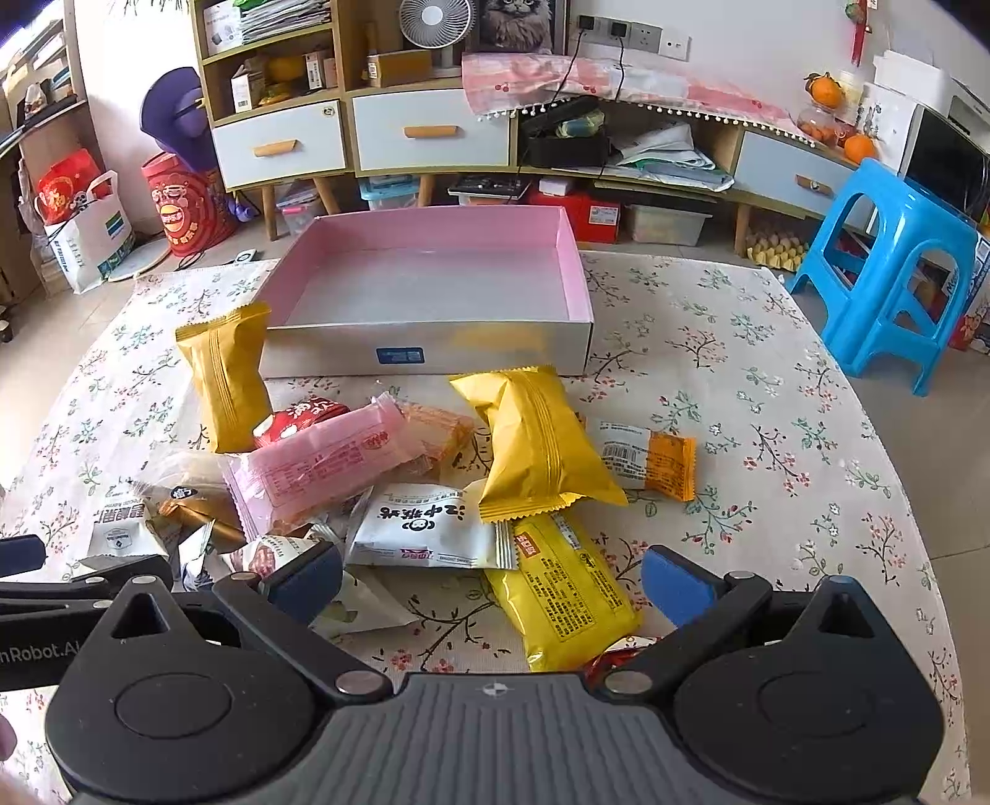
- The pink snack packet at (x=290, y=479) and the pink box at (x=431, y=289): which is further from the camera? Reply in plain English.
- The pink box is the more distant one.
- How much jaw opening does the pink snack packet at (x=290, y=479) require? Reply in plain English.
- Maybe 3.9cm.
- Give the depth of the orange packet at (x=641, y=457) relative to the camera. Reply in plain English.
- The camera is 25.7cm from the orange packet at (x=641, y=457).
